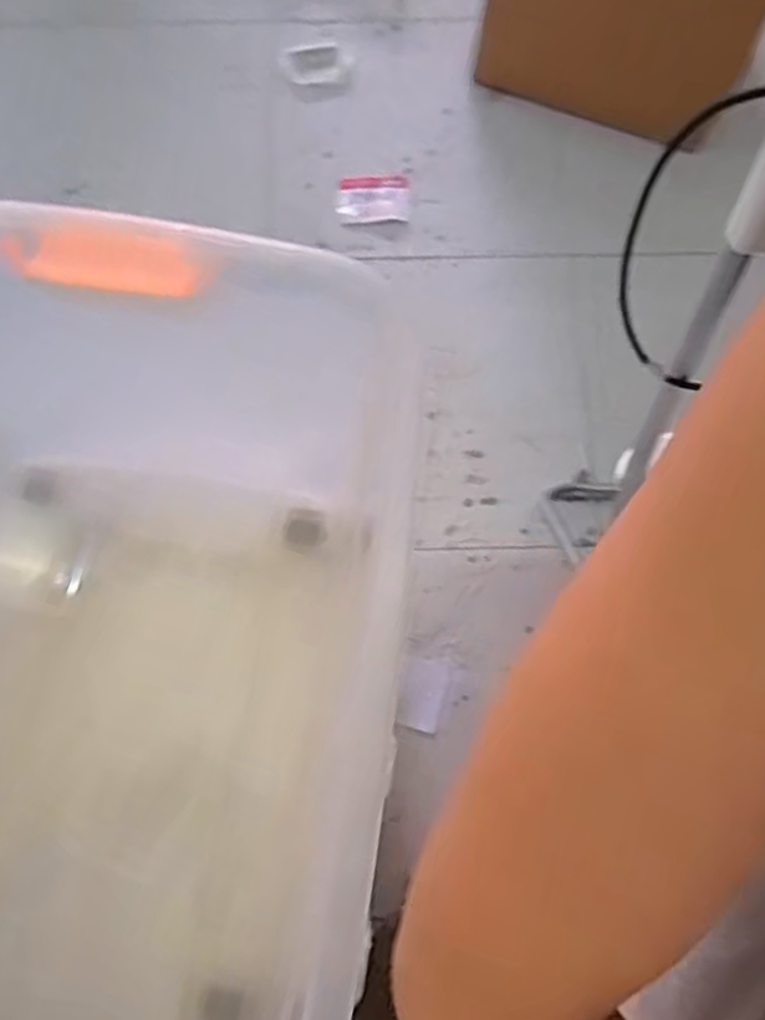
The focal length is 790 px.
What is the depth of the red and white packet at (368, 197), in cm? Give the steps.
Edge pixels: (335, 201), (411, 199)
Actual size ≈ 11.9 cm
Size in pixels = √((411 − 335)² + (201 − 199)²) = 76 px
Distance from the camera = focal length × actual size / size in pixels = 790 × 11.9 / 76 = 123.7 cm
